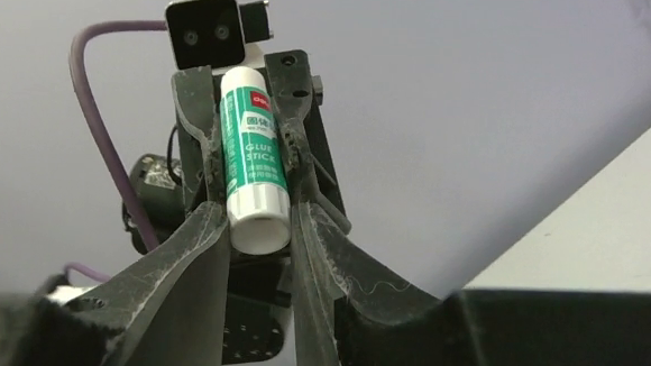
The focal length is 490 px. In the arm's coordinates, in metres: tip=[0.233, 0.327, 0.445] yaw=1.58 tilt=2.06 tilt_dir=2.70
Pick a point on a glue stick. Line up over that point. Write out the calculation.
Glue stick: at (257, 195)
Going straight down, the gripper lands at: (259, 212)
Error right in the picture ≈ 0.004 m
Error up in the picture ≈ -0.005 m (as if seen from straight overhead; perspective puts the point's pixel above the landing spot)
Picture right, in the arm's axes = (cos(yaw), sin(yaw)) = (cos(1.58), sin(1.58)) = (-0.009, 1.000)
Picture up, in the arm's axes = (-sin(yaw), cos(yaw)) = (-1.000, -0.009)
Move = error right · picture right + error up · picture up = 0.004 · (-0.009, 1.000) + (-0.005) · (-1.000, -0.009) = (0.005, 0.004) m
Goal = tip + move = (0.233, 0.327) + (0.005, 0.004) = (0.238, 0.331) m
Length of the move = √(0.005² + 0.004²) = 0.006 m
Already lined up (within 0.02 m)? 0.006 < 0.02, so yes
